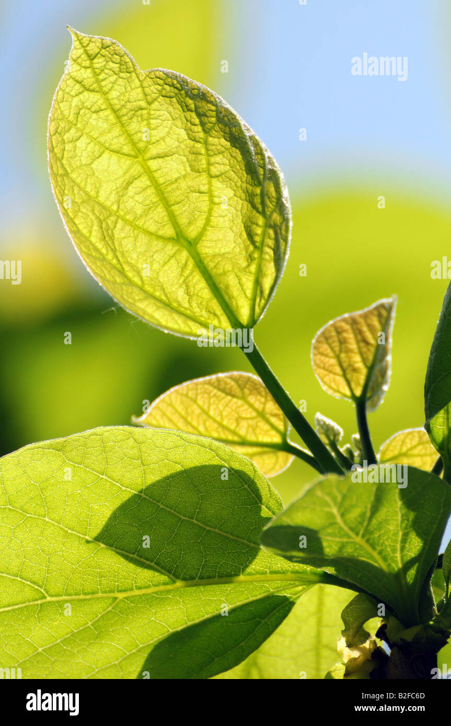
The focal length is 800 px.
<question>What distance is the large green leaf near (165, 191) from the camera at? No need to be exact. Tell me briefly.</question>
<answer>It's 183mm away.</answer>
<question>i need the depth for the green stem near (293, 413)
No need to be exact. Tell me briefly.</question>
<answer>That's 189mm.</answer>
<question>Report the depth value at point (230, 319). No need to be exact. Tell me briefly.</question>
<answer>I'd estimate 194mm.</answer>
<question>Is point (92, 202) more in the foreground than point (379, 342)? Answer yes or no.</question>
<answer>yes</answer>
<question>Say the depth of point (233, 135). No need to be exact. Tell me briefly.</question>
<answer>I'd estimate 178mm.</answer>
<question>What's the spatial distance between point (92, 202) and the large green leaf near (165, 191)? No need to be exact. Tell me briefly.</question>
<answer>Best guess: 17mm.</answer>
<question>How long would a straight line from the green stem near (293, 413) to point (230, 319) be? No need to be exact. Tell me briefly.</question>
<answer>Around 27mm.</answer>
